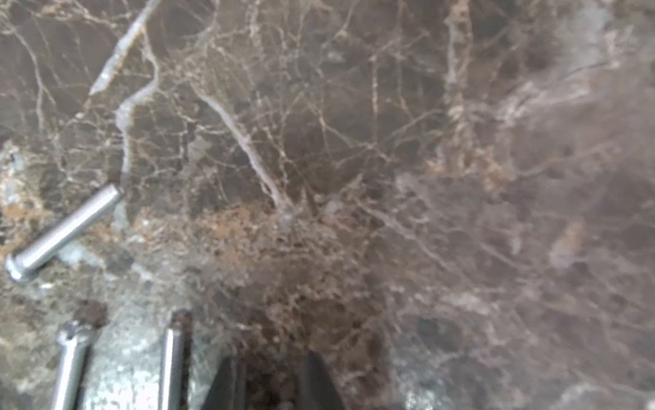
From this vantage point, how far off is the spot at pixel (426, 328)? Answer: 105 millimetres
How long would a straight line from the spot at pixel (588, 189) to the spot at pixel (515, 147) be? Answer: 20 millimetres
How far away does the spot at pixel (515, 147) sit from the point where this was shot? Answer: 103 millimetres
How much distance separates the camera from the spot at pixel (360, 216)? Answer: 101 millimetres
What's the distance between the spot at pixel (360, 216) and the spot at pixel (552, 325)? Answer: 54 millimetres
